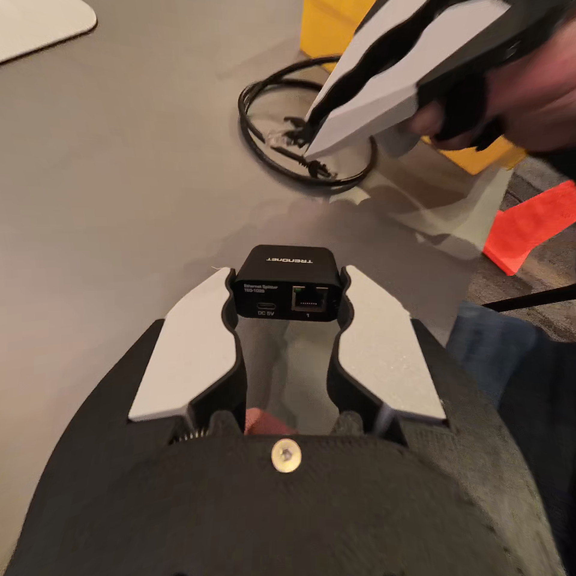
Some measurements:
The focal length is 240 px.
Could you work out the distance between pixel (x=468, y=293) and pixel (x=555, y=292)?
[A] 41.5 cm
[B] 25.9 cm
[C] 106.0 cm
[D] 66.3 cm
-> [D] 66.3 cm
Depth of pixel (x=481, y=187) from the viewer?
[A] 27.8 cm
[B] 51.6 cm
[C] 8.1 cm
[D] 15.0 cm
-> [A] 27.8 cm
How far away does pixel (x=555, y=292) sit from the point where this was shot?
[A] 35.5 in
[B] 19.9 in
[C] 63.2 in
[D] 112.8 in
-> [B] 19.9 in
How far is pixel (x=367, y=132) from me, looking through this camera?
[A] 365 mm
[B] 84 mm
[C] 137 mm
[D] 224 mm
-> [C] 137 mm
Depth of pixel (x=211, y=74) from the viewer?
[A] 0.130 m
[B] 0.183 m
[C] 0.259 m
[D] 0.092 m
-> [C] 0.259 m
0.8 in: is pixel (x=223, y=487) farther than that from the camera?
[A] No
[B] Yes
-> [B] Yes
